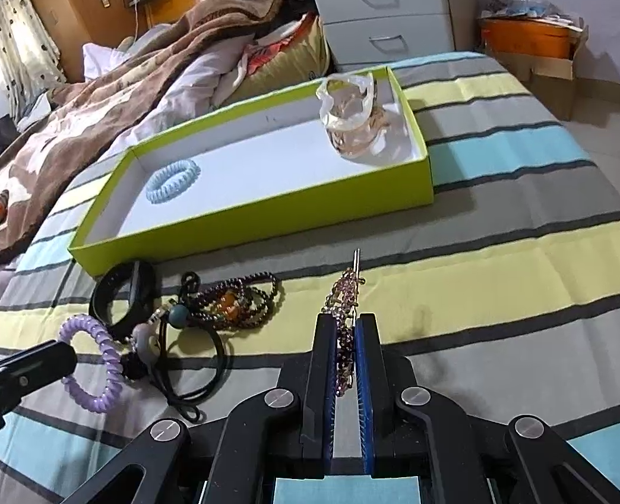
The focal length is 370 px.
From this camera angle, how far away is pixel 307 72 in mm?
974

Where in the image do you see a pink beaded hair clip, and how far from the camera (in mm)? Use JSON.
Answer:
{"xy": [343, 305], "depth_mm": 139}

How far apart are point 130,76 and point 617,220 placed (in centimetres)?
138.3

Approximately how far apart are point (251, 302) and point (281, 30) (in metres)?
1.036

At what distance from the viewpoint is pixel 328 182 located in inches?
7.78

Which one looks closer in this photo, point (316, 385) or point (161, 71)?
point (316, 385)

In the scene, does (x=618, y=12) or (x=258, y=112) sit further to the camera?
(x=618, y=12)

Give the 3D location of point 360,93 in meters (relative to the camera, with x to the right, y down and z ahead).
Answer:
(0.038, -0.123, 0.265)

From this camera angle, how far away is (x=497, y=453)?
0.062 m

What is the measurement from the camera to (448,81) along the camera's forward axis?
0.302 m

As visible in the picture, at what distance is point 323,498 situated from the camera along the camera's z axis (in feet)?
0.404

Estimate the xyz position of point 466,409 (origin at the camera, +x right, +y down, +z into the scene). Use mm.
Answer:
(62, 64, 128)

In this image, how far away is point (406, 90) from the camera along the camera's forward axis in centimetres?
31.1

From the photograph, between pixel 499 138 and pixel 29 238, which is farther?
pixel 29 238

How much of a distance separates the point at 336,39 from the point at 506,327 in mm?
1040

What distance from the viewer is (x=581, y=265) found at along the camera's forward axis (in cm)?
14.5

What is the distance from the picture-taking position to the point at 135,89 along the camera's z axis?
968mm

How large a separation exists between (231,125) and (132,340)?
0.224 m
